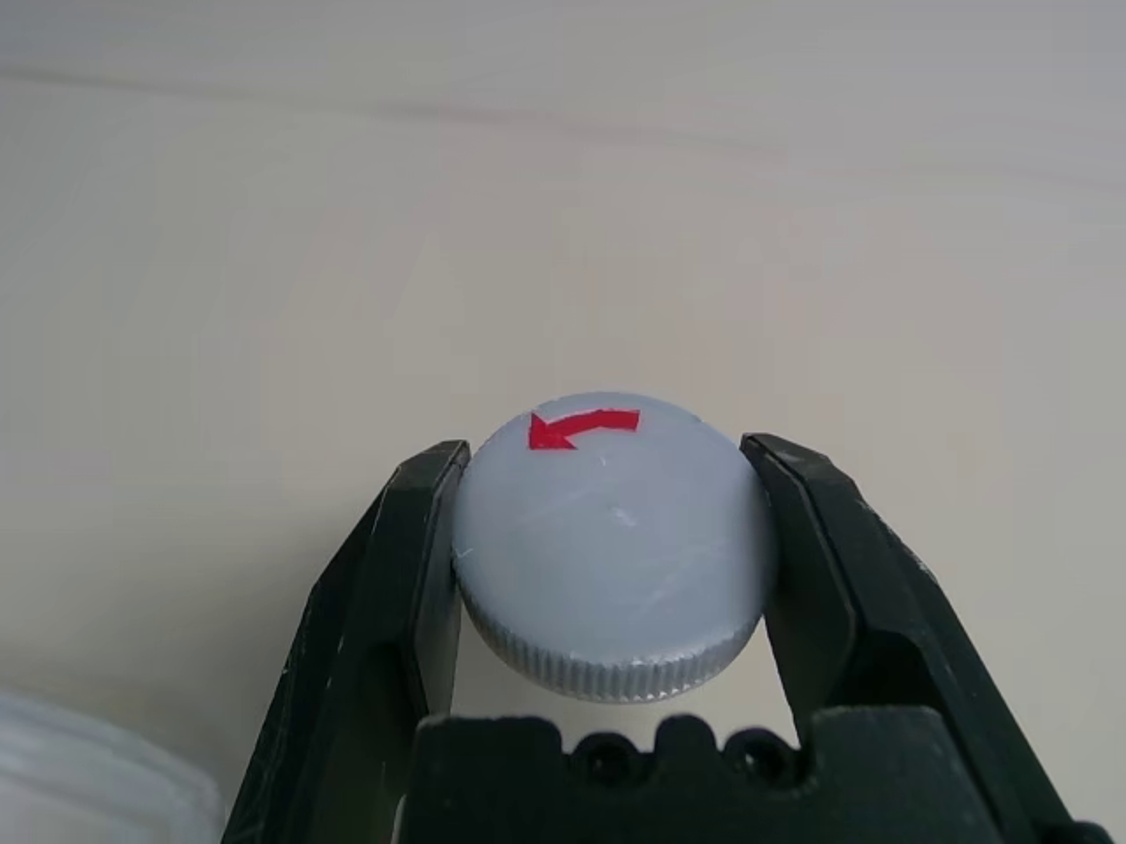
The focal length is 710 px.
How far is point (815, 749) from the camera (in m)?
0.062
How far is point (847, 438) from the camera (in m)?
0.225
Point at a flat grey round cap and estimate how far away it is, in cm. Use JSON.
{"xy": [613, 552], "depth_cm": 10.3}
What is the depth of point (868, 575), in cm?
8.6
